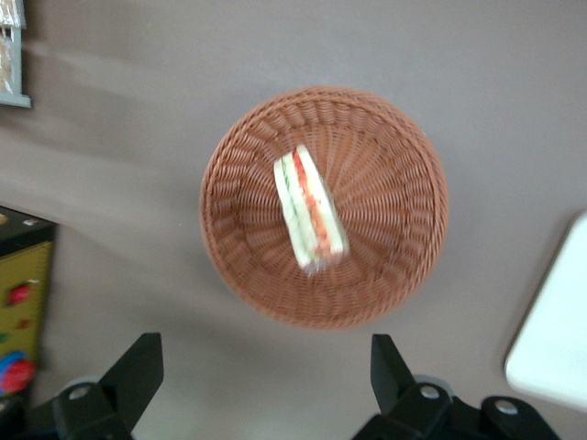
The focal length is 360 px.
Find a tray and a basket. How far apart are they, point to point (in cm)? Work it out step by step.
Tray: at (555, 330), depth ~ 49.3 cm
Basket: at (395, 164), depth ~ 44.3 cm
Gap in the image plane ~ 32.5 cm
Depth gap = 49.3 - 44.3 = 5.0 cm
Distance = sqrt(gap in the image plane**2 + depth gap**2) = sqrt(32.5**2 + 5.0**2) = 32.9 cm
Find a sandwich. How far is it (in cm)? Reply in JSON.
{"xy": [309, 210], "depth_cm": 38.0}
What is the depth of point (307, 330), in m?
0.52
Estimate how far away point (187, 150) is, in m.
0.47
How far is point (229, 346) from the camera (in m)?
0.53
